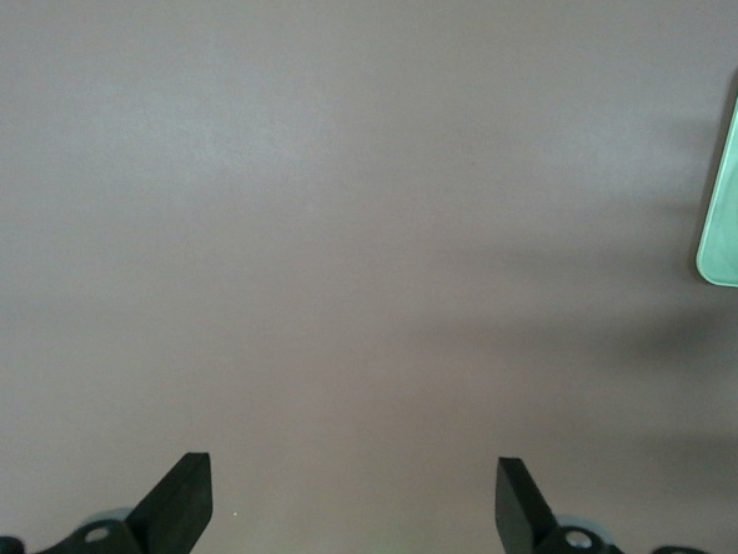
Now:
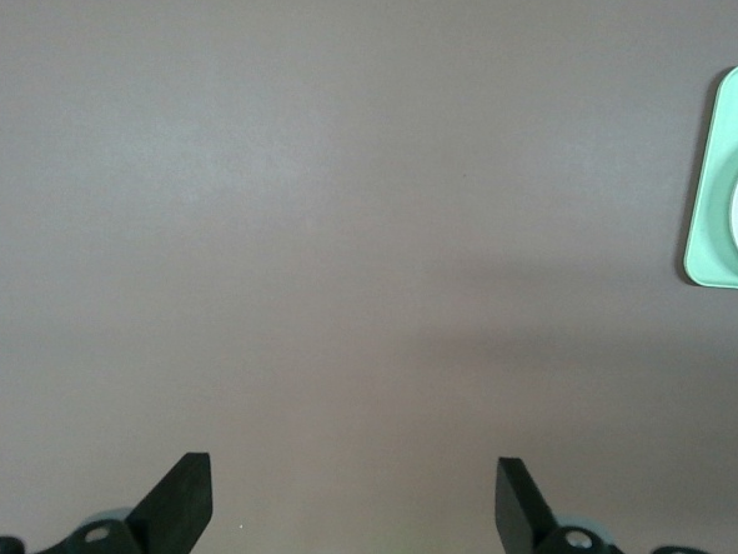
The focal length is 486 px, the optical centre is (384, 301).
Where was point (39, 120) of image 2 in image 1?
[28, 92]
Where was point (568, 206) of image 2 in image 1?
[580, 198]
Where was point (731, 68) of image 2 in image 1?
out of view
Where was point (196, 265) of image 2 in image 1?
[193, 249]
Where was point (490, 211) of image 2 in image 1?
[498, 201]
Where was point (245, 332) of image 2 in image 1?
[242, 318]
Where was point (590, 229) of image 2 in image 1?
[601, 222]
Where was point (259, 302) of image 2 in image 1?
[257, 288]
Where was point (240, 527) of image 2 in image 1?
[234, 514]
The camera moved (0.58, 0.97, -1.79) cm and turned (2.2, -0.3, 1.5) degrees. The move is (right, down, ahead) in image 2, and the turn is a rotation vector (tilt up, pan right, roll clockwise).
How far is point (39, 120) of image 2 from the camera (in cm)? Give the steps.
Match in image 1: (28, 92)
Lens distortion: small
Corrected for the turn = (28, 92) rotated by (-2.2, 0.3, -1.5) degrees = (32, 124)
Disparity in x = 32 - 39 = -7 px, too small to triangulate
Depth: about 57.0 cm
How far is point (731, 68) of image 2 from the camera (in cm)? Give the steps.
Match in image 1: out of view, so can't triangulate
Depth: about 57.6 cm
